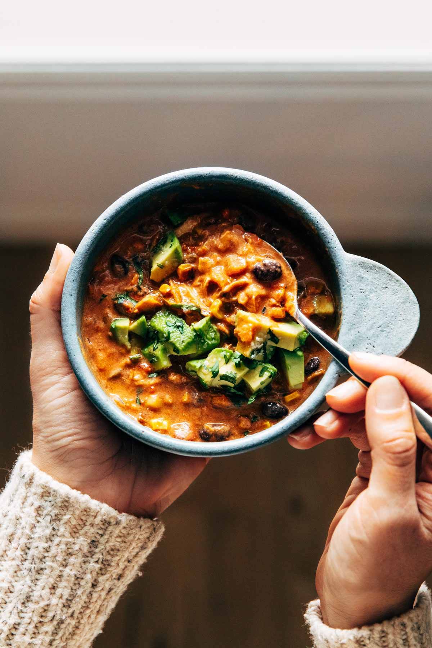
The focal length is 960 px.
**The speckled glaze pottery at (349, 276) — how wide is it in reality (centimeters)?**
13.2 cm

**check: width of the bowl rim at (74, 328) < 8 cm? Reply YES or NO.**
NO

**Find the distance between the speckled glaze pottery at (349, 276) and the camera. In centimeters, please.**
45.9 cm

